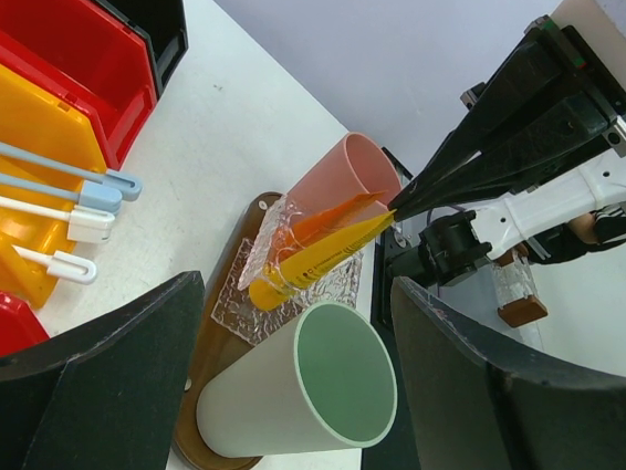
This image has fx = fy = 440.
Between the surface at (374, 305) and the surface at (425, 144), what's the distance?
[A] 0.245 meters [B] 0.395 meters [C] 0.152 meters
B
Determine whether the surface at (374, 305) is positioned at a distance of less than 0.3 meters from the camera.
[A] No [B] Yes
A
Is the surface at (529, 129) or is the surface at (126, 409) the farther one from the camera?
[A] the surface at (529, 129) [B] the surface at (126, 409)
A
